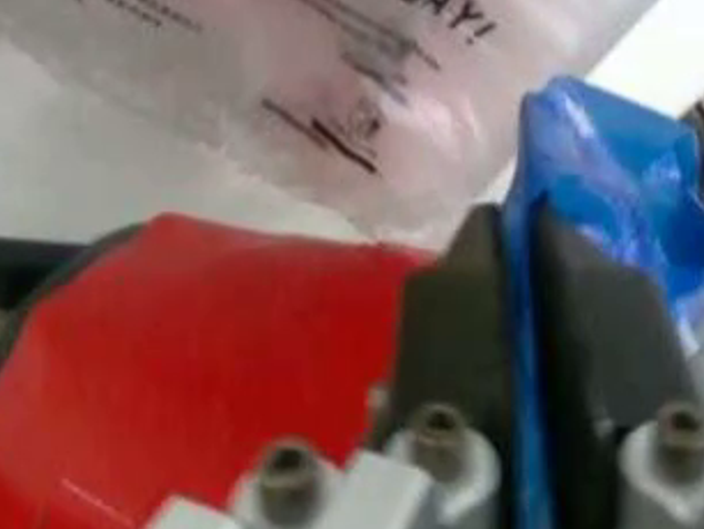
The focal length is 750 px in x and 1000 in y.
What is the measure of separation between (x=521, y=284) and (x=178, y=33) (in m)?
0.21

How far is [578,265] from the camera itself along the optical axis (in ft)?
0.38

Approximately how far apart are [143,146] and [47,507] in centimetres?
21.2

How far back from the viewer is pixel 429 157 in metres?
0.38

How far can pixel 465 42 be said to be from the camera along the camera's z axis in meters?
0.34

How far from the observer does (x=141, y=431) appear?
0.740 feet

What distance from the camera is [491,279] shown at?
0.12 meters

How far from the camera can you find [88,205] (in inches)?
17.33

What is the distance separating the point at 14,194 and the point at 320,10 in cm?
19.9

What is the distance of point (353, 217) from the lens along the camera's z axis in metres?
0.40

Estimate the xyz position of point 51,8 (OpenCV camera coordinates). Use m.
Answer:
(-0.108, -0.071, 0.290)

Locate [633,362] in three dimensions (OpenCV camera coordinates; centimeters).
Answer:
(3.8, 1.0, 9.7)

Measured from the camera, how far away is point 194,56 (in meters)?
0.31

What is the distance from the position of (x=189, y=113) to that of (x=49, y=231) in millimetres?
149

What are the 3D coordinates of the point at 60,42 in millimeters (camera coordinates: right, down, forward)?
(-109, -64, 301)

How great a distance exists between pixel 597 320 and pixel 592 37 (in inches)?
10.38

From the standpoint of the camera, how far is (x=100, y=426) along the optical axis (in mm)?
231
